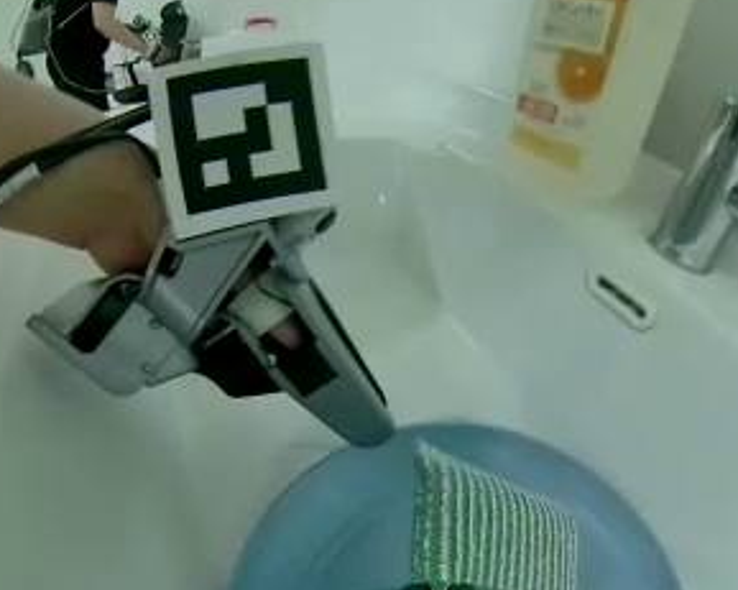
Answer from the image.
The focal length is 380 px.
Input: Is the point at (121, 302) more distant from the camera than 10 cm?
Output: yep
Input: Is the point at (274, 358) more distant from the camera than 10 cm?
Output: yep
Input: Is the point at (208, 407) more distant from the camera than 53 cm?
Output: nope
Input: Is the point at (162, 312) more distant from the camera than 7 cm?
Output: yep
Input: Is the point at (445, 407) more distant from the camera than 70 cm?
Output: nope
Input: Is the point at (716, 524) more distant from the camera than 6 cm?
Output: yep
